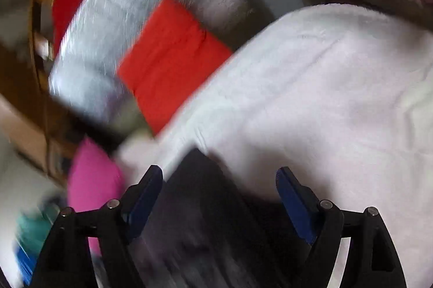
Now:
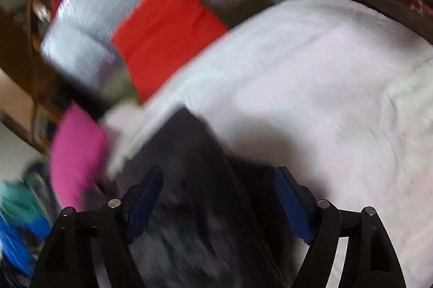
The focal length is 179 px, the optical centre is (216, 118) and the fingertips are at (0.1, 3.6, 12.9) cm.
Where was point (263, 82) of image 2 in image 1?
[273, 108]
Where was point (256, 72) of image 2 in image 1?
[265, 98]
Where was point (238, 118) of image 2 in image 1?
[251, 150]
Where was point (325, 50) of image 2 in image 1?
[332, 67]
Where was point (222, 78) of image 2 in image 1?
[230, 107]
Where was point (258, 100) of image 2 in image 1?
[269, 129]
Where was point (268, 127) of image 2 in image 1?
[282, 159]
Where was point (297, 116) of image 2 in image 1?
[310, 145]
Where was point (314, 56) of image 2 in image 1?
[322, 76]
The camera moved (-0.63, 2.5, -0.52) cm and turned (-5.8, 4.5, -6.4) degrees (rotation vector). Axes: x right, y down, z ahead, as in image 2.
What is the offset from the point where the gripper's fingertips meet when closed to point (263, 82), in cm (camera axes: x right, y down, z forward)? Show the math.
Match in image 1: (273, 108)
Lens distortion: too large to triangulate
Depth by eye ≈ 26.1 cm
Right of the camera ≈ 7.1 cm
Down from the camera ≈ -5.5 cm
From the fingertips = (right, down, depth) - fingertips = (7.1, -5.5, 26.1) - (0.1, 3.6, 12.9) = (7.0, -9.1, 13.2) cm
Between the fingers? no
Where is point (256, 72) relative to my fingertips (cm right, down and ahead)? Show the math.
Match in image 1: (265, 98)
Lens distortion: too large to triangulate
Depth by eye ≈ 28.5 cm
Right of the camera ≈ 6.7 cm
Down from the camera ≈ -7.7 cm
From the fingertips = (right, down, depth) - fingertips = (6.7, -7.7, 28.5) - (0.1, 3.6, 12.9) = (6.6, -11.3, 15.6) cm
Between the fingers? no
